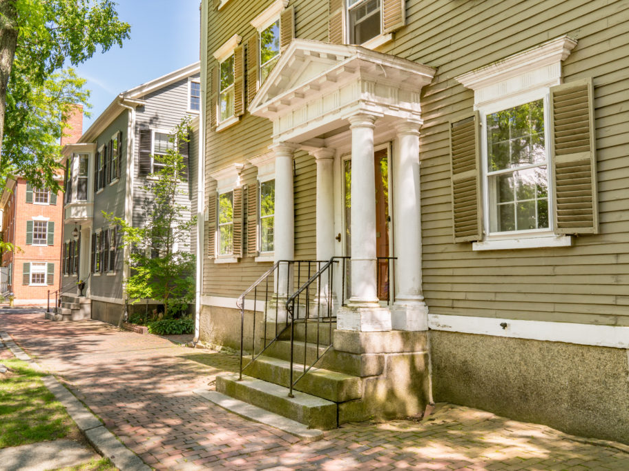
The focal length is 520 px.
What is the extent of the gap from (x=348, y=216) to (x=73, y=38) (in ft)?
25.8

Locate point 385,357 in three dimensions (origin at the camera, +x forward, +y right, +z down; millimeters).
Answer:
(6253, 849, 1460)

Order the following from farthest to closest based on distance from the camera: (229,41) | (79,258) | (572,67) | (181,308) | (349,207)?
(79,258), (181,308), (229,41), (349,207), (572,67)

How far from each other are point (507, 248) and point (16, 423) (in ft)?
19.1

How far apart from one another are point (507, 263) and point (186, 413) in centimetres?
423

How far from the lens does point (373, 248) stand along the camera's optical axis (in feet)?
21.6

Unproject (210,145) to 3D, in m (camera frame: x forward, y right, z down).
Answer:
(12.83, -2.55, -2.21)

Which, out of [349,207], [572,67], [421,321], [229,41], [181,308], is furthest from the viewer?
[181,308]

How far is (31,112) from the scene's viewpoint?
800 inches

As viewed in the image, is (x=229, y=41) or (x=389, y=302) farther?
(x=229, y=41)

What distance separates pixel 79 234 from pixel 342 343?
18792mm

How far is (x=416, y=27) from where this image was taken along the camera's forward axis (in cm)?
730

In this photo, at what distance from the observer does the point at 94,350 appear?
11.8m

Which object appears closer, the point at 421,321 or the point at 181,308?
the point at 421,321

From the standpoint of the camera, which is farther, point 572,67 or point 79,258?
point 79,258

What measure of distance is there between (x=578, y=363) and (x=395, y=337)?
203cm

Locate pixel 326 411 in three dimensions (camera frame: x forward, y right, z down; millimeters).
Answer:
(5666, 127, 1908)

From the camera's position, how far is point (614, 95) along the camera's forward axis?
16.6 feet

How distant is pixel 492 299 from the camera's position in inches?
237

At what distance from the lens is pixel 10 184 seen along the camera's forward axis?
4027 centimetres

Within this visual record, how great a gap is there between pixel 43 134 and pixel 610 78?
69.5ft

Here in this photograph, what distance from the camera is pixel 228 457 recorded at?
485 centimetres

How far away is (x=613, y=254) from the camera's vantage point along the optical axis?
16.3 feet
